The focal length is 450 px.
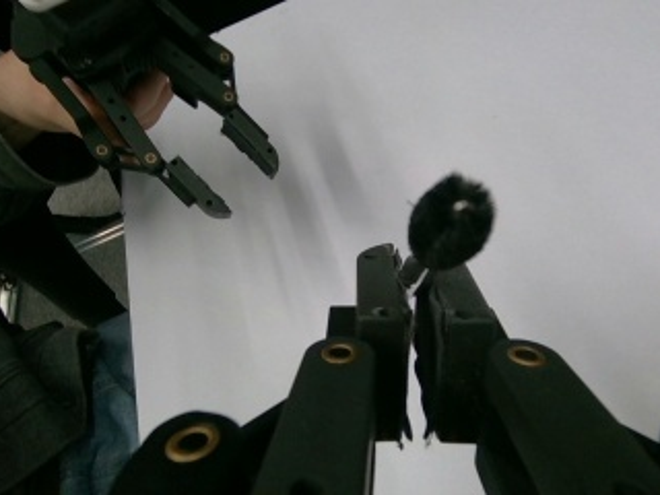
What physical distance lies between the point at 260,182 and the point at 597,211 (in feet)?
0.814

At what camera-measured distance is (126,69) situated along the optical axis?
9.77 inches

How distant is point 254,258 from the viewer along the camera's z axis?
1.100ft

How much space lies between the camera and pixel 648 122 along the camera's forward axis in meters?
0.284

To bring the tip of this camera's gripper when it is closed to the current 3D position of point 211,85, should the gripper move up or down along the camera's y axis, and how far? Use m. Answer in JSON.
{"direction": "up", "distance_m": 0.096}

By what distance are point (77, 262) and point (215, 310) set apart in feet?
1.026

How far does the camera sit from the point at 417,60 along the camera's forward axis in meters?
0.387

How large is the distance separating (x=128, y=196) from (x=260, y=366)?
0.224 metres

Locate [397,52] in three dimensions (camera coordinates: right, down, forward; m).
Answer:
(0.061, -0.176, 0.400)

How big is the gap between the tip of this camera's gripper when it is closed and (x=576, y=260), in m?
0.193

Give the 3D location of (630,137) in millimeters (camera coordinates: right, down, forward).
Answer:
(199, -73, 283)

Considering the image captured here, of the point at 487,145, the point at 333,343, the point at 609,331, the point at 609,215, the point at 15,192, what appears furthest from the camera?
the point at 15,192

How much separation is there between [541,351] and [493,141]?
0.917 feet

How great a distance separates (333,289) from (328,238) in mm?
41

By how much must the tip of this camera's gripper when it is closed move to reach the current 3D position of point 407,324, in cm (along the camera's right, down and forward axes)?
(-0.3, 0.7, -3.5)

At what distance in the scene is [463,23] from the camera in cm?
39.3

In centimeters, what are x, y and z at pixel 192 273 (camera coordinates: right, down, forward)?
(-10.3, 2.0, 34.7)

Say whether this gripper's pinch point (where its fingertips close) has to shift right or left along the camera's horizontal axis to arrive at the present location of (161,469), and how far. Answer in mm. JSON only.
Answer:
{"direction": "left", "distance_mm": 36}

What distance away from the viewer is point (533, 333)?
24.3 centimetres

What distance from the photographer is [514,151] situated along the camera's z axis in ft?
1.010

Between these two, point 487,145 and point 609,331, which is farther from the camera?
point 487,145

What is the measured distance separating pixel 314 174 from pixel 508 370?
30.5 centimetres

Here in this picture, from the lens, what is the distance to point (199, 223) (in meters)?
0.371

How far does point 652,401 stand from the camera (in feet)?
0.684

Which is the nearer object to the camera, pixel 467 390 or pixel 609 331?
pixel 467 390

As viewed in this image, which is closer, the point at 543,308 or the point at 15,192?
the point at 543,308

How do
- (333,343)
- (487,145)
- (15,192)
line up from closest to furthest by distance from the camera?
(333,343) < (487,145) < (15,192)
